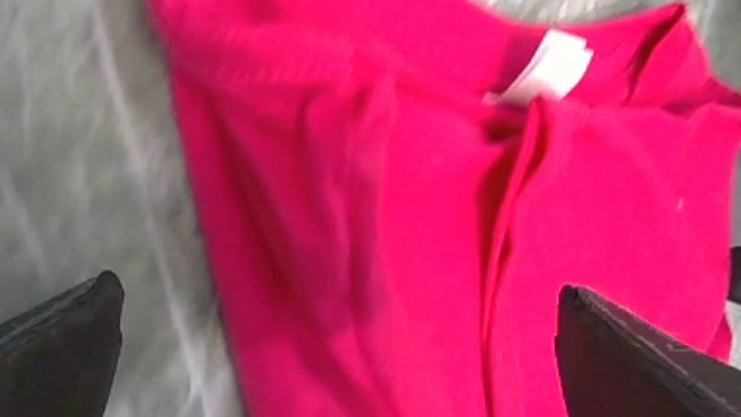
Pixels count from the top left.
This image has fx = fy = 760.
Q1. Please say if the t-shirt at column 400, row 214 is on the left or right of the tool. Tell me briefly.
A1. Right, I think.

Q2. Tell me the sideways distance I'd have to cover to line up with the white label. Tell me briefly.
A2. Probably 6.4 cm to the right.

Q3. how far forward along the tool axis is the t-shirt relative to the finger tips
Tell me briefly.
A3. Roughly 4.2 cm ahead of the tips.

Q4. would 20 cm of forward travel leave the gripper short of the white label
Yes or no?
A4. no

